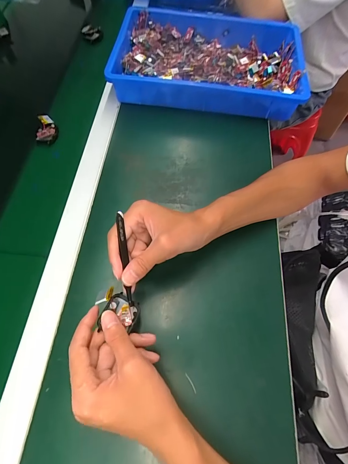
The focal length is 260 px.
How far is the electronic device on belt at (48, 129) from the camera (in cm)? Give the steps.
Opposite edges: (47, 114), (47, 144)
Physical span ≈ 5.5 cm
Span in pixels = 144 − 114 = 30 px
Depth = focal length × physical span / span in pixels = 260 × 5.5 / 30 = 47.7 cm
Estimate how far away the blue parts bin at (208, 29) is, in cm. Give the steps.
Opposite edges: (106, 64), (310, 88)
Physical span ≈ 42.9 cm
Span in pixels = √((310 − 106)² + (88 − 64)²) = 205 px
Depth = focal length × physical span / span in pixels = 260 × 42.9 / 205 = 54.4 cm
